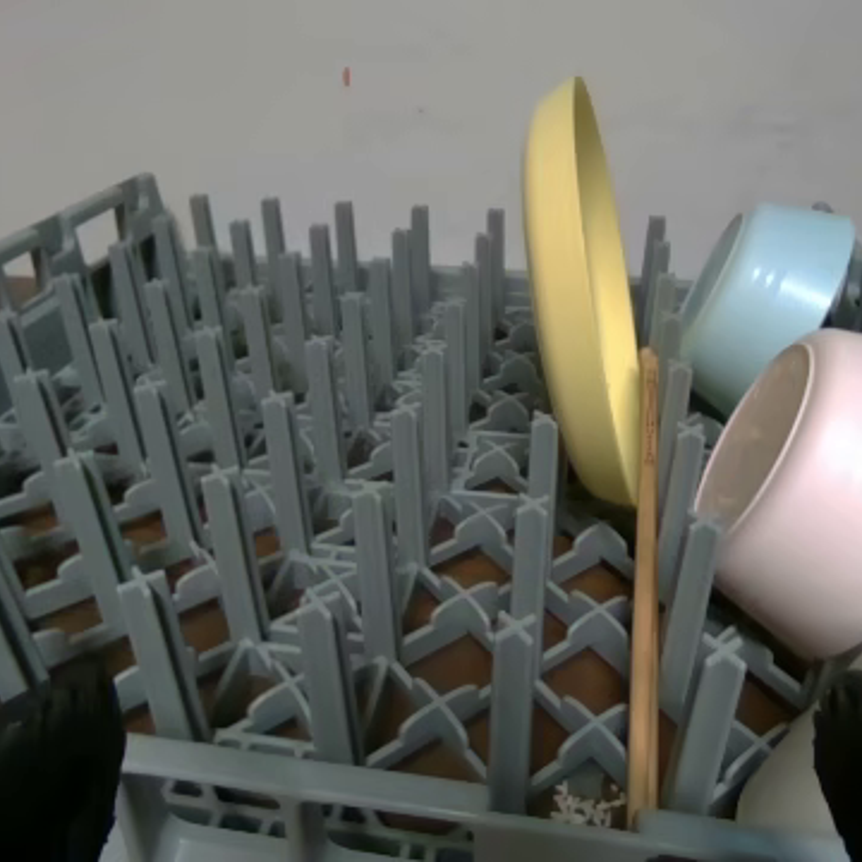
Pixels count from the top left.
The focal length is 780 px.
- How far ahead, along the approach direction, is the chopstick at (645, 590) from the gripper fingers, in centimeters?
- 15.5 centimeters
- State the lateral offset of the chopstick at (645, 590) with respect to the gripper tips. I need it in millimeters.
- Right 62 millimeters
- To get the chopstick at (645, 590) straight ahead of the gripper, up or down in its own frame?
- Down
